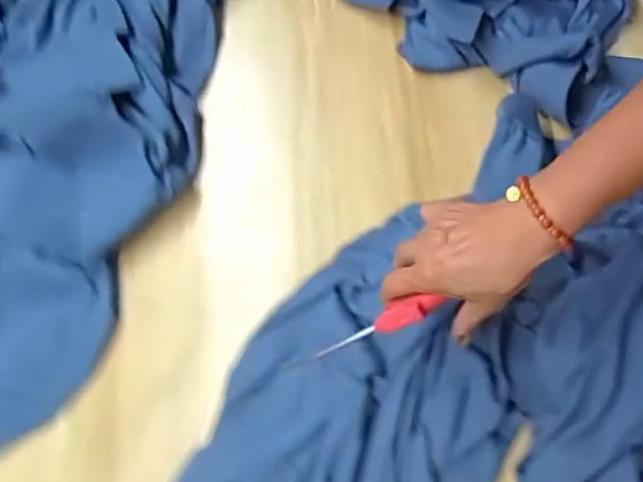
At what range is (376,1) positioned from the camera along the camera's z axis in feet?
2.58

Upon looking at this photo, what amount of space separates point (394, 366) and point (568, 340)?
156 millimetres

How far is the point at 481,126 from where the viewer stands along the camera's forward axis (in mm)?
695

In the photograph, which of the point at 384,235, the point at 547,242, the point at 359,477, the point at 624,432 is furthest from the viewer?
the point at 384,235

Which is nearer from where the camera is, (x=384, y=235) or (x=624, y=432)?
(x=624, y=432)

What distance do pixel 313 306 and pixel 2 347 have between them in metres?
0.30

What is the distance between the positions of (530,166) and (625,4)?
26.4 cm

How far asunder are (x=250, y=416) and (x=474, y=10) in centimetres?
48.7

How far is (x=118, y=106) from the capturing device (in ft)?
2.33

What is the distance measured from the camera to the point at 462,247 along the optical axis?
438mm

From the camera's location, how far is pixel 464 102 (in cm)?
69.5

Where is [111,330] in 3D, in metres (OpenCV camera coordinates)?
(-0.209, 0.091, 0.691)

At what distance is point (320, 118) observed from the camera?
2.353 ft

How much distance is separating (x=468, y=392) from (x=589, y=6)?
1.536ft

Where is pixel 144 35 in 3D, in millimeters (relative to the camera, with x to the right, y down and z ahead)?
(-194, -237, 744)

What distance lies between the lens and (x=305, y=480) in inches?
21.18

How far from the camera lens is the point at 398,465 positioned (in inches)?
20.59

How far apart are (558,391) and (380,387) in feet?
0.51

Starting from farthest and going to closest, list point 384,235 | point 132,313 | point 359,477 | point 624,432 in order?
point 132,313, point 384,235, point 359,477, point 624,432

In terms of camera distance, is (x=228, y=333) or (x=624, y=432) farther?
(x=228, y=333)

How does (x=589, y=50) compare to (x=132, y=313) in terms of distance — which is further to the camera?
(x=132, y=313)

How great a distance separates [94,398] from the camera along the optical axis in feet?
2.22

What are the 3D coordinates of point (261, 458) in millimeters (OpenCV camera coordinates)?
(-46, 187, 557)
